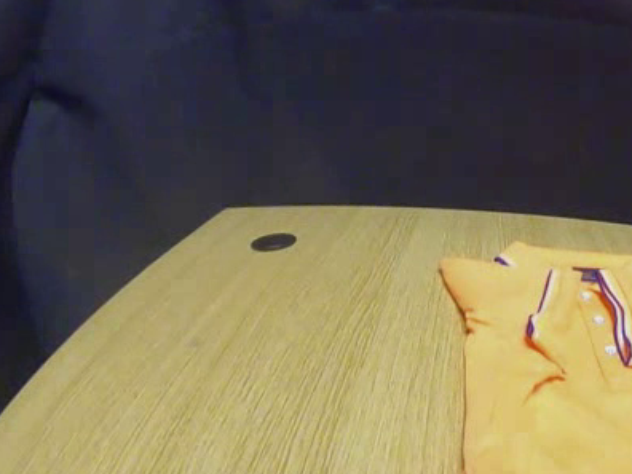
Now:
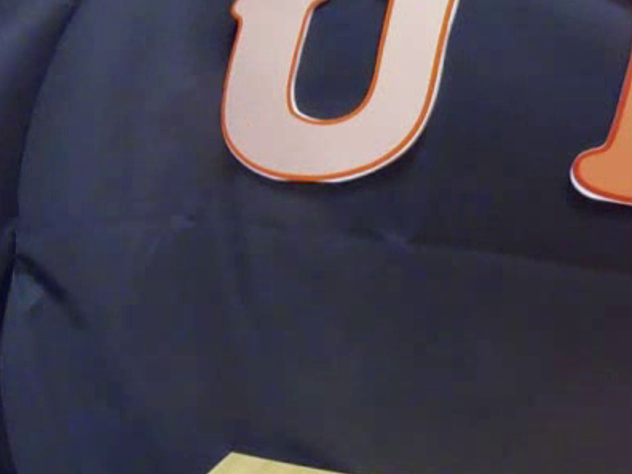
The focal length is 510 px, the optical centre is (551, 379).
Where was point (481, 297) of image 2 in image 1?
[452, 45]
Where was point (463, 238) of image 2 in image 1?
[438, 3]
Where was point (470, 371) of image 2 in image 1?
[442, 103]
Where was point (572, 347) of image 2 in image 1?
[527, 79]
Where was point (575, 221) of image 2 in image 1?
out of view
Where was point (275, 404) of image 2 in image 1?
[273, 156]
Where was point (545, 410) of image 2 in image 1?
[506, 133]
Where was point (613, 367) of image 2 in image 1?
[562, 95]
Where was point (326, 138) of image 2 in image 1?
out of view
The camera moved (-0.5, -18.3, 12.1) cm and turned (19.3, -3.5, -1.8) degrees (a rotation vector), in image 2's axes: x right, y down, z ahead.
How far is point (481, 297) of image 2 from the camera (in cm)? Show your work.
Same point in image 1: (452, 45)
Lens distortion: too large to triangulate
Depth by eye ≈ 49.9 cm
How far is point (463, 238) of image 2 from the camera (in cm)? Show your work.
Same point in image 1: (438, 3)
Lens distortion: too large to triangulate
Depth by eye ≈ 47.3 cm
